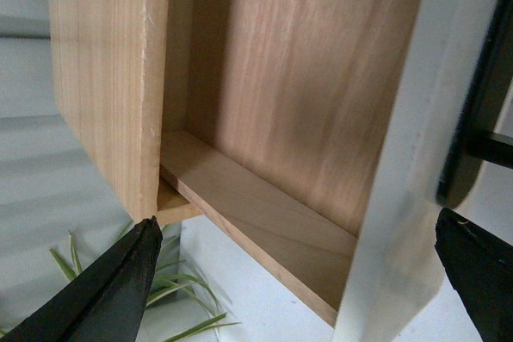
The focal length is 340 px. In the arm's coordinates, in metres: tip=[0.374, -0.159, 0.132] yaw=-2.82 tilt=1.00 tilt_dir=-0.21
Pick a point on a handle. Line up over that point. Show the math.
Handle: pixel (489, 101)
Where the gripper would land: (420, 183)
Error right in the picture: about 0.038 m
Error up in the picture: about 0.034 m
Picture right, in the arm's axes = (cos(yaw), sin(yaw)) = (cos(-2.82), sin(-2.82)) = (-0.949, -0.316)
Picture up, in the arm's axes = (-sin(yaw), cos(yaw)) = (0.316, -0.949)
Move = error right * picture right + error up * picture up = 0.038 * (-0.949, -0.316) + 0.034 * (0.316, -0.949) = (-0.025, -0.044) m
Target = tip + move = (0.374, -0.159) + (-0.025, -0.044) = (0.349, -0.203) m
Length of the move = sqrt((-0.025)^2 + (-0.044)^2) = 0.051 m
Already lined up (within 0.02 m)? 0.051 >= 0.02, so no
